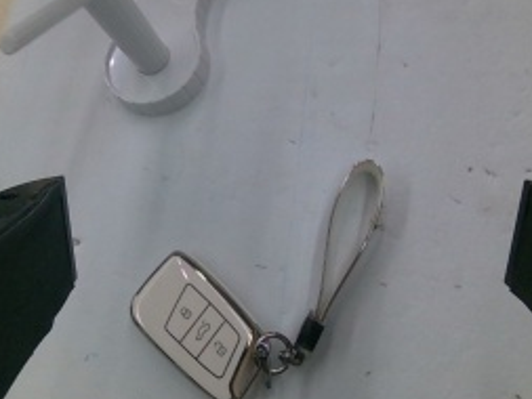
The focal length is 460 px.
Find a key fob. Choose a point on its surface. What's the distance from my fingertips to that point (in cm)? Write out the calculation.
Where the fingertips would meet: at (283, 200), depth ≈ 11.4 cm
Key fob: at (190, 316), depth ≈ 20.5 cm
Ahead = object depth − fingertip depth = 20.5 − 11.4 = 9.1 cm
Right of the fingertips ≈ -3.4 cm
Down from the fingertips ≈ 5.8 cm
Total distance = √(ahead² + right² + down²) = √(9.1² + (-3.4)² + 5.8²) = 11.3 cm
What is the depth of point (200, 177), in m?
0.24
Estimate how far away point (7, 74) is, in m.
0.29
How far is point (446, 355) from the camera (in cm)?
19.4
